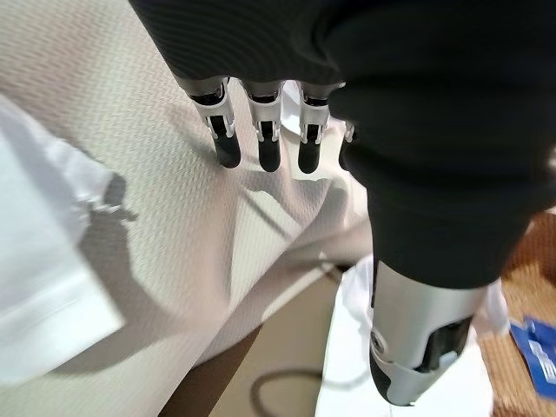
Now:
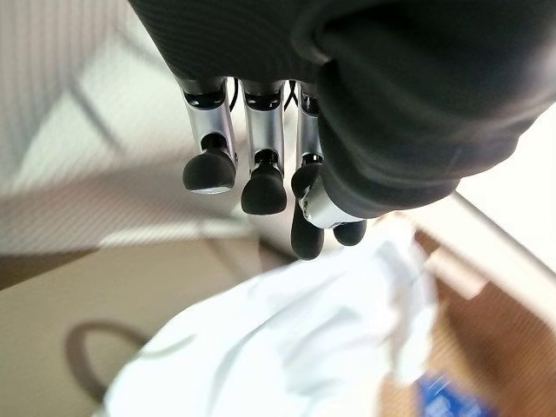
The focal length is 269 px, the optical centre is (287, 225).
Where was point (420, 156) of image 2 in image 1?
on the gripper
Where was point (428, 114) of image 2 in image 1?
on the gripper
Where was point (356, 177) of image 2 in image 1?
on the gripper
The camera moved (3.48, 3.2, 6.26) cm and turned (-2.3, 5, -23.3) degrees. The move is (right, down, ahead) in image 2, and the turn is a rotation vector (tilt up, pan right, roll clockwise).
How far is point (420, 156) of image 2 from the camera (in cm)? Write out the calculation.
Match in image 1: it moves with the camera, so can't triangulate
Estimated depth ≈ 5.3 cm
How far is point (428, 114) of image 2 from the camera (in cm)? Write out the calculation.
Match in image 1: it moves with the camera, so can't triangulate
Estimated depth ≈ 4.5 cm
